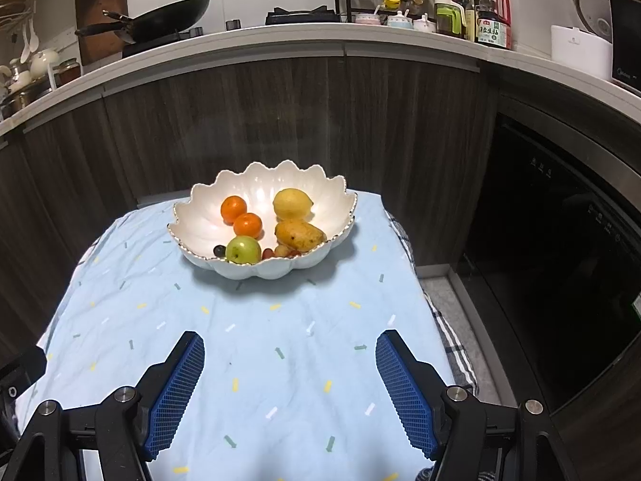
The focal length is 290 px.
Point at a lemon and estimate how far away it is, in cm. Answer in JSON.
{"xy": [293, 203], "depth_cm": 45.6}
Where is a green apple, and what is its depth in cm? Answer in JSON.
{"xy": [243, 249], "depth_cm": 38.2}
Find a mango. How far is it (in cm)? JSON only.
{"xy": [298, 234], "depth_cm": 41.1}
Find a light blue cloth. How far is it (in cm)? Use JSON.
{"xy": [267, 348], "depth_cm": 31.7}
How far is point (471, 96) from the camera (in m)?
0.559
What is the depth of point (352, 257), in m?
0.414
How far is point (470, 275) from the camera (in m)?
0.805
